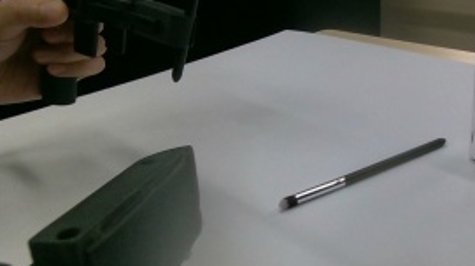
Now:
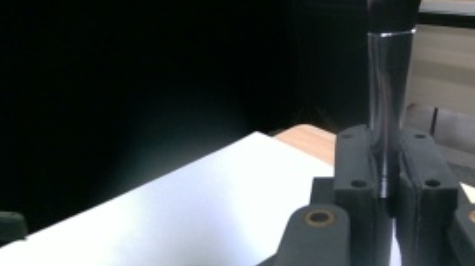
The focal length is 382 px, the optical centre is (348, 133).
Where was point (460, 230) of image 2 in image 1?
on the gripper
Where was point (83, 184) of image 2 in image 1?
hidden
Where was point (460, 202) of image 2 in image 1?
on the gripper
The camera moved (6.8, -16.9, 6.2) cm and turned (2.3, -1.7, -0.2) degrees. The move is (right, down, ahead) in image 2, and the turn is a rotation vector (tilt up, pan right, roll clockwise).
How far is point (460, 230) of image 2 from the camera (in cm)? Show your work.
Match in image 1: it moves with the camera, so can't triangulate
Estimated depth ~ 6.7 cm
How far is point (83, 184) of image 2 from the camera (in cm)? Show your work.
Match in image 1: hidden, so can't triangulate
Estimated depth ~ 112.0 cm
